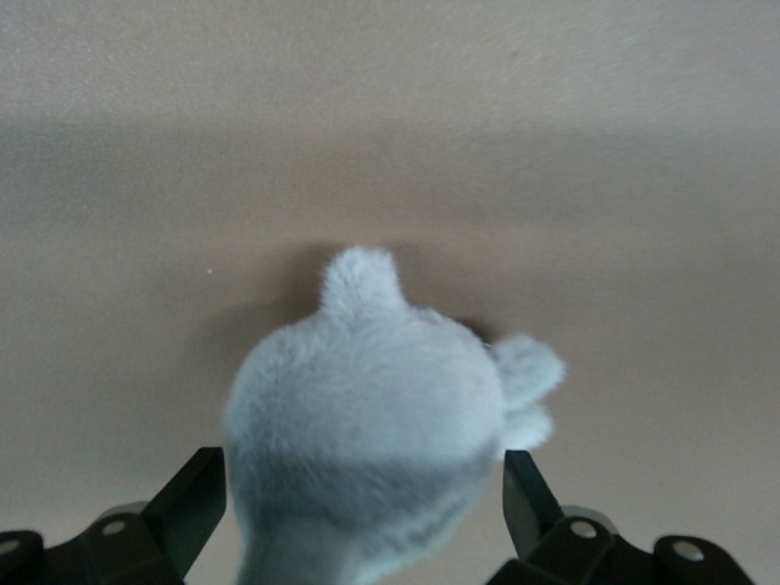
gripper line-up move for the pale grey-white plush toy - 3 mm right / 39 mm up
